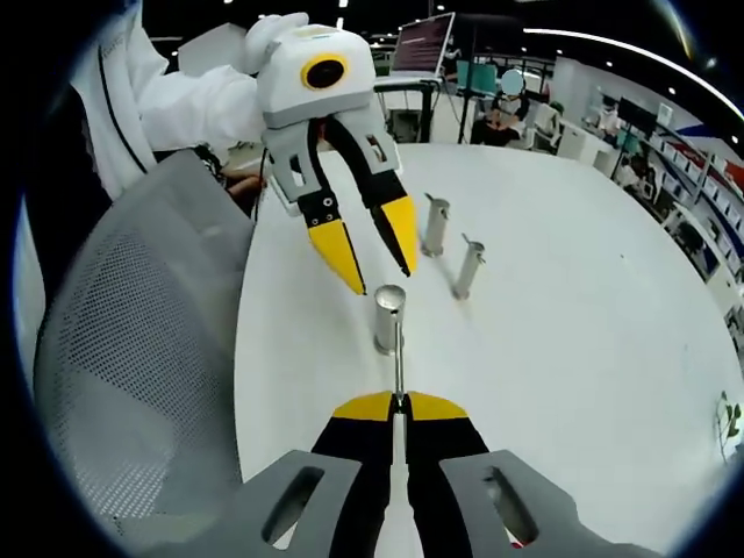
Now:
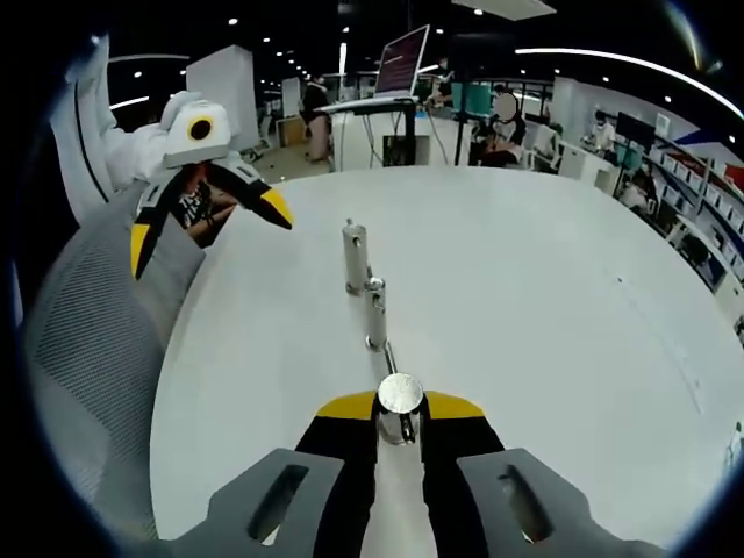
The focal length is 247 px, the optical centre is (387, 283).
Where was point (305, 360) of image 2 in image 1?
[405, 314]
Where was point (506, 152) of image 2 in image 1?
[510, 130]
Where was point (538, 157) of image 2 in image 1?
[539, 134]
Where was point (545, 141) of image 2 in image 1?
[546, 119]
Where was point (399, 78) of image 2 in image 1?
[420, 59]
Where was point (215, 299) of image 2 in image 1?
[287, 266]
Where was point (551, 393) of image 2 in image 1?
[582, 334]
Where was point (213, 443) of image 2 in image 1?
[327, 404]
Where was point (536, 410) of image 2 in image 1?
[574, 346]
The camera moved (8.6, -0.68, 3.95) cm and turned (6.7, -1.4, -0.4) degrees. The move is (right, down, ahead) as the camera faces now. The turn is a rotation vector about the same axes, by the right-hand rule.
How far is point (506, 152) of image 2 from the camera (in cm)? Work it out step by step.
In image 1: (510, 130)
Lens distortion: too large to triangulate
Estimated depth ≈ 189.1 cm
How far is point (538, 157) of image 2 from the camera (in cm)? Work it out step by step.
In image 1: (539, 134)
Lens distortion: too large to triangulate
Estimated depth ≈ 228.4 cm
